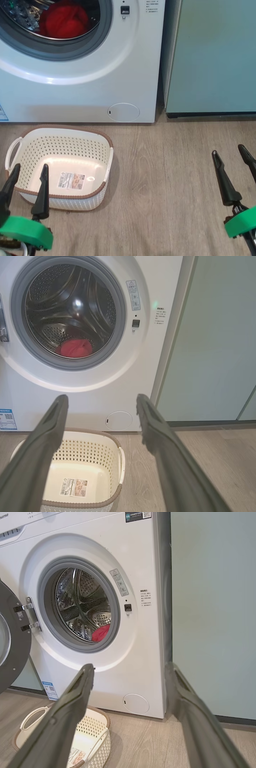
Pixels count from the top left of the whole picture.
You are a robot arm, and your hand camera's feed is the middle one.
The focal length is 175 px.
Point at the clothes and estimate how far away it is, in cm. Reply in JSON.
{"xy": [74, 349], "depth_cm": 57.9}
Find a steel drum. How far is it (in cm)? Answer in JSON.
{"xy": [72, 313], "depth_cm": 52.3}
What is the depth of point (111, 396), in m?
0.66
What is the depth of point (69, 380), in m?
0.63
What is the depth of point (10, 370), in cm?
57.8
